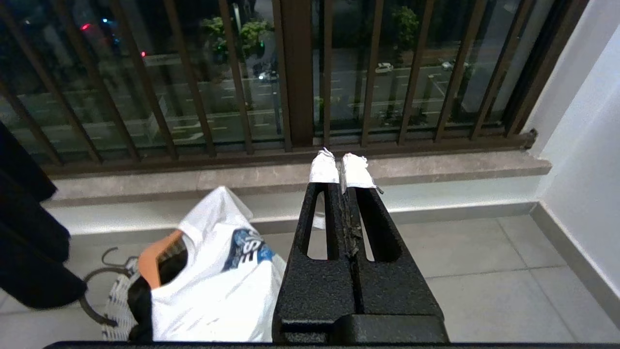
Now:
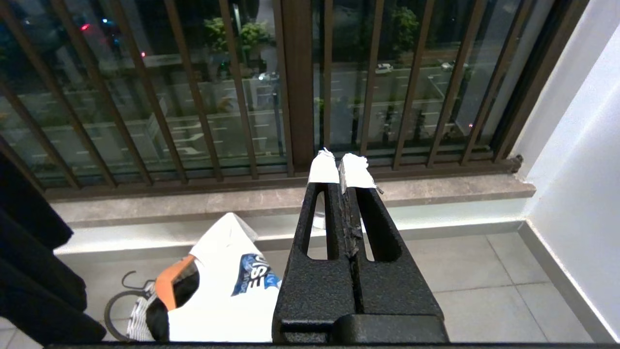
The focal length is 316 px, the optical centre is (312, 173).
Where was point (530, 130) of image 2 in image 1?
[546, 100]
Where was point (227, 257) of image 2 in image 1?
[218, 232]
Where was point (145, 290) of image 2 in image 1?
[127, 268]
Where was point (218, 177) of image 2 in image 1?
[211, 153]
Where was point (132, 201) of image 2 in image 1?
[118, 179]
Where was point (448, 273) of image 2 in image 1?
[457, 256]
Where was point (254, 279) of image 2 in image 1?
[246, 253]
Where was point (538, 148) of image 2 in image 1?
[555, 119]
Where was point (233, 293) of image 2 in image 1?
[223, 269]
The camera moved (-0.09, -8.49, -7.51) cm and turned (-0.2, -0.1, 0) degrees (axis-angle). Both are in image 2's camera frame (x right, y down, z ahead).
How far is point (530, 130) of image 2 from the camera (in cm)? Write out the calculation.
Same point in image 1: (546, 100)
Lens distortion: small
Without the rotation = (546, 100) rotated by (0.2, 0.1, 0) degrees = (547, 99)
Disparity in y = 99 - 130 = -31 px
Pixels from centre = 99 - 173 = -74 px
Depth = (focal length * move down - pixels from centre * move ahead) / disparity = (316 * (-8.49) - (-74) * (-7.51)) / (-31) = (-2682.84 - 555.74) / (-31) = -3238.58 / (-31) = 104.5 cm
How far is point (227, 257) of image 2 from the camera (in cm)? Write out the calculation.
Same point in image 1: (218, 232)
Lens distortion: small
Without the rotation = (218, 232) rotated by (0.2, 0.1, 0) degrees = (219, 231)
Disparity in y = 231 - 257 = -26 px
Pixels from centre = 231 - 173 = 58 px
Depth = (focal length * move down - pixels from centre * move ahead) / disparity = (316 * (-8.49) - 58 * (-7.51)) / (-26) = (-2682.84 - (-435.58)) / (-26) = -2247.26 / (-26) = 86.4 cm
